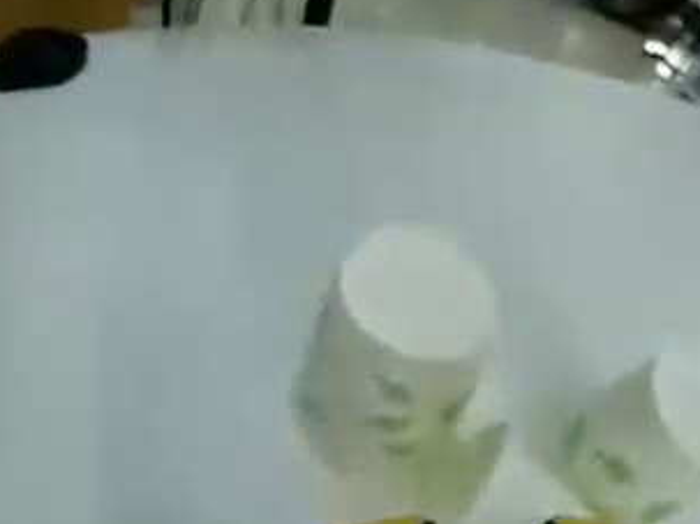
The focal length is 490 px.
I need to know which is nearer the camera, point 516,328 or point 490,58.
point 516,328
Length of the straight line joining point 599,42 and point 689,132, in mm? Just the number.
3747
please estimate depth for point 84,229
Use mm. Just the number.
239
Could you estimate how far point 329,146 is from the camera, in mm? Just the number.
320
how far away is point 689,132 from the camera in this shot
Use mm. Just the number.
534
